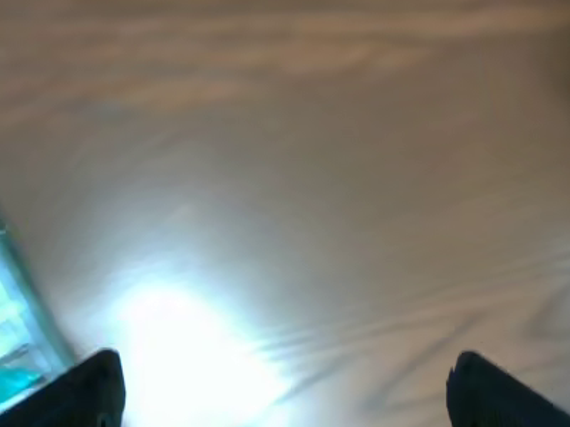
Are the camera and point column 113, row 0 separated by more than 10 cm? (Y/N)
Y
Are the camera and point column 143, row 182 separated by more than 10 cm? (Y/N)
Y
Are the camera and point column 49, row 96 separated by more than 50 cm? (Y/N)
N
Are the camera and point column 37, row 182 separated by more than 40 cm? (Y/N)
N
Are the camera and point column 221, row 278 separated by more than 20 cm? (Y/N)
Y
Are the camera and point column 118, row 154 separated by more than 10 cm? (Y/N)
Y
